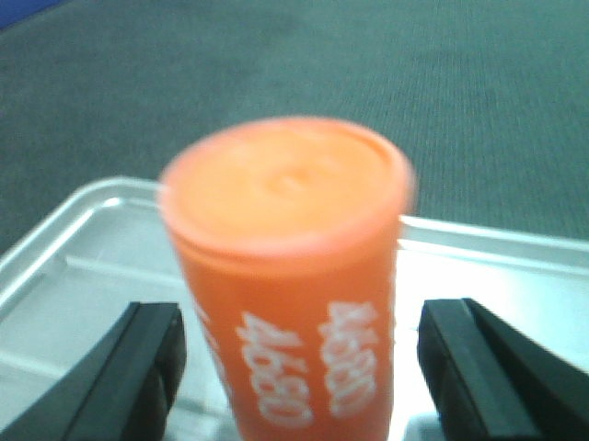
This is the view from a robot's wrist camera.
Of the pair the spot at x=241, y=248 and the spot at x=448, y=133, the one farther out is the spot at x=448, y=133.
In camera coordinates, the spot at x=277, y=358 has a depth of eight centimetres.
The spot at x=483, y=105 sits twenty-eight centimetres from the camera.
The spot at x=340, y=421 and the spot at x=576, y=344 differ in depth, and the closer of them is the spot at x=340, y=421.
